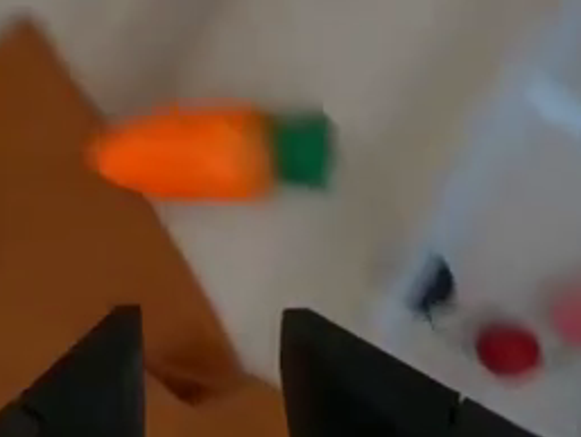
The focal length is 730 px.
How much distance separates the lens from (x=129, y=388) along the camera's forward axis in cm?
8.1

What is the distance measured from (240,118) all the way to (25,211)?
9.6 centimetres

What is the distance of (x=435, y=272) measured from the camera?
1.088ft

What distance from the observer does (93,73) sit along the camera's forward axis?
0.945 ft

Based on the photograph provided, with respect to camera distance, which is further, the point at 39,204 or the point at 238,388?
the point at 238,388

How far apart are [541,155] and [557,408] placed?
0.379ft

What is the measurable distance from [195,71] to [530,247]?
0.534 ft

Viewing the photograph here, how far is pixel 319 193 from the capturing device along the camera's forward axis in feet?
1.037

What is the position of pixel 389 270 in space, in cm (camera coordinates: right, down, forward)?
(4.1, 2.2, 32.8)

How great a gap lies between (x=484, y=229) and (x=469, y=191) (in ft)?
0.060

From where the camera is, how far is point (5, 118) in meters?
0.279

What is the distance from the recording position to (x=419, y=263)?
0.330 metres

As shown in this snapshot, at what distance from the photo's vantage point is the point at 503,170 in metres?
0.331

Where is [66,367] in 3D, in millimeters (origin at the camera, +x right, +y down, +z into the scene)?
(-25, 17, 80)

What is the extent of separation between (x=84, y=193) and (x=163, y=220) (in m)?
0.035

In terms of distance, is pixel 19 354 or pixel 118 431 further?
pixel 19 354

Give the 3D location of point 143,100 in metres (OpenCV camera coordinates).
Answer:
(-0.060, -0.048, 0.294)

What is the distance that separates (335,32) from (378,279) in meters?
0.106

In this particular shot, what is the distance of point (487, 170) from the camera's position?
32.9 cm

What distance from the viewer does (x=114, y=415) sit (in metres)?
0.072

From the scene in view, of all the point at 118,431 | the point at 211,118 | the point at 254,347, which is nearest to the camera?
the point at 118,431

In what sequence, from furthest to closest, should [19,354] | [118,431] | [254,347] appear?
[254,347]
[19,354]
[118,431]

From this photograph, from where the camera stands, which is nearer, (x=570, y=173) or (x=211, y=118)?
(x=211, y=118)
